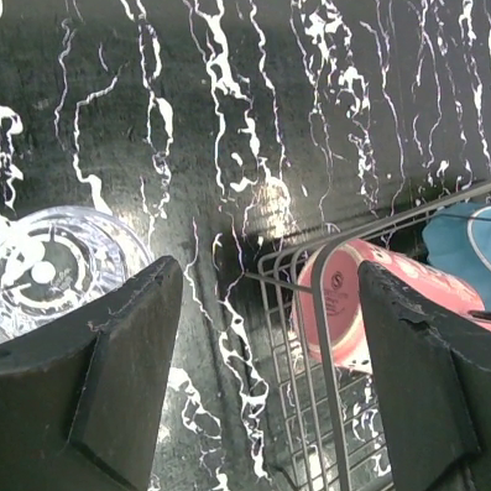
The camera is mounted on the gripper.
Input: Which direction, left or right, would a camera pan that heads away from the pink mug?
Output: left
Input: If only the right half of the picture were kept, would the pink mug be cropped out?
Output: no
